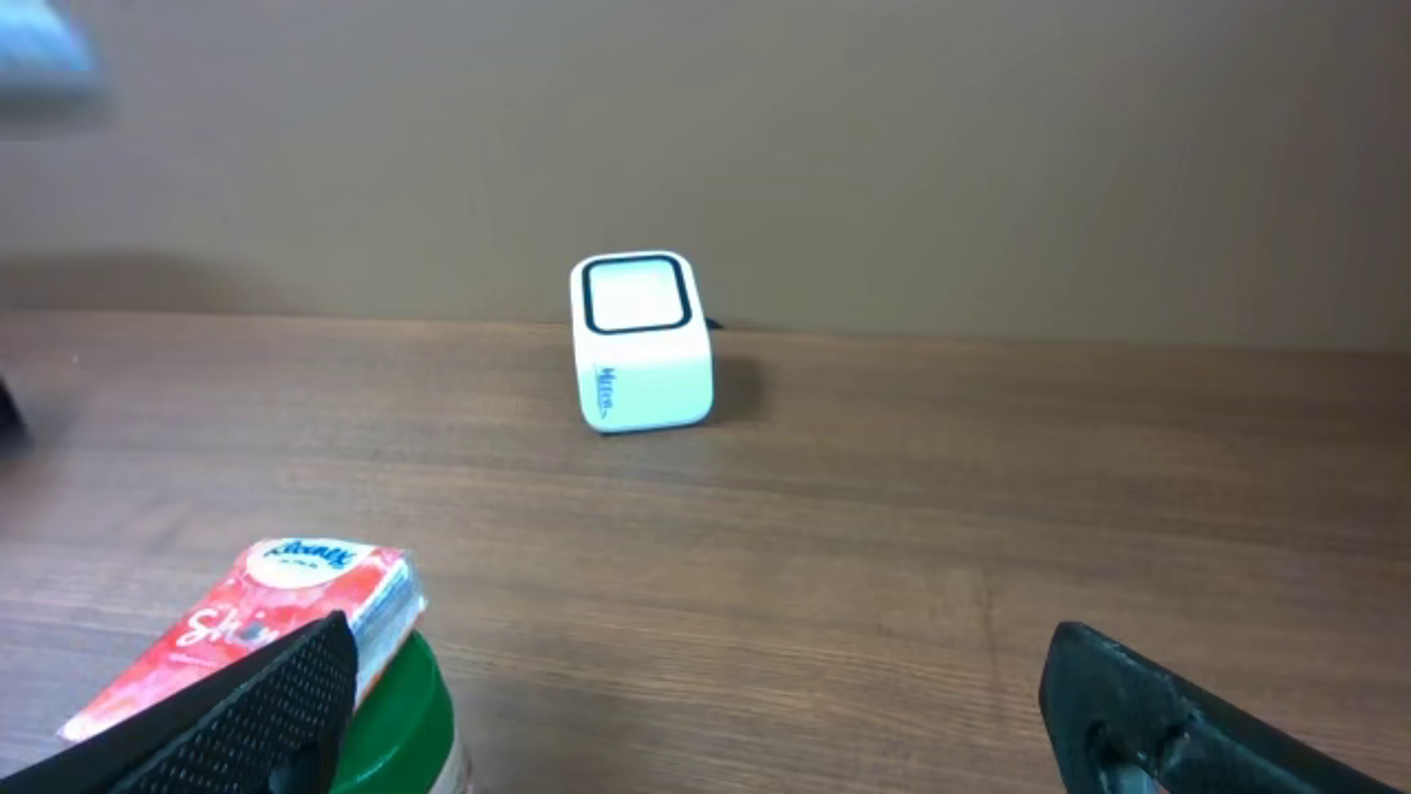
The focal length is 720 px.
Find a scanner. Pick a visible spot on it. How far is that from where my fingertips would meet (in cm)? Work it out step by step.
Where the fingertips would meet: pixel (697, 658), depth ~ 9.5 cm
Scanner: pixel (642, 338), depth ~ 47.3 cm
Ahead = object depth - fingertip depth = 47.3 - 9.5 = 37.8 cm
Right of the fingertips ~ -3.7 cm
Down from the fingertips ~ -7.2 cm
Distance = sqrt(ahead**2 + right**2 + down**2) = sqrt(37.8**2 + (-3.7)**2 + (-7.2)**2) = 38.7 cm
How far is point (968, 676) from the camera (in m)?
0.301
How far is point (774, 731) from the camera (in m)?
0.282
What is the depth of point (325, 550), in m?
0.215
